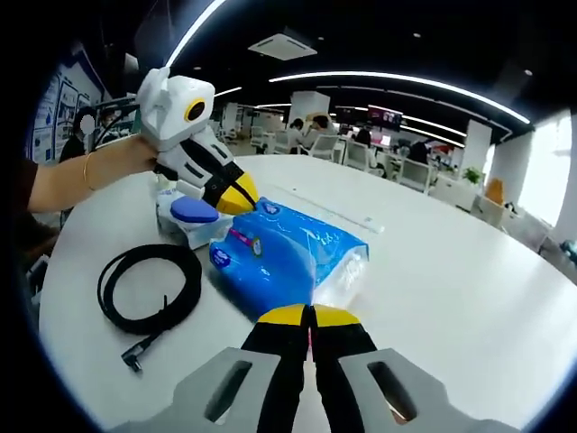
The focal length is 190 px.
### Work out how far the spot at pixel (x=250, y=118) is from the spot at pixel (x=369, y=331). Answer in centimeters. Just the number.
554.3

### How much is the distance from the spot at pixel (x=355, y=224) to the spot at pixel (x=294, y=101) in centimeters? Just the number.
522.6

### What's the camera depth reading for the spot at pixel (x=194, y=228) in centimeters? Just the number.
20.8

